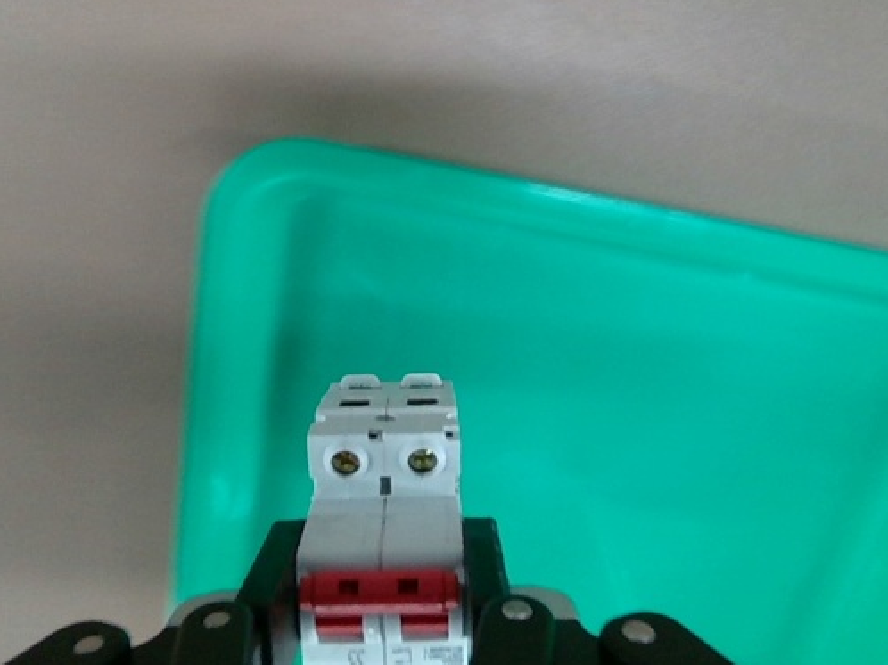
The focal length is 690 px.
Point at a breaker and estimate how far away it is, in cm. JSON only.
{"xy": [382, 603], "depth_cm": 13.9}
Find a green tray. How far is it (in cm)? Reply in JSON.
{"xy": [728, 421], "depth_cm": 30.4}
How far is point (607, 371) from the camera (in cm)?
29.9
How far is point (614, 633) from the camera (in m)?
0.108
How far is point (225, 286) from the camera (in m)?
0.268
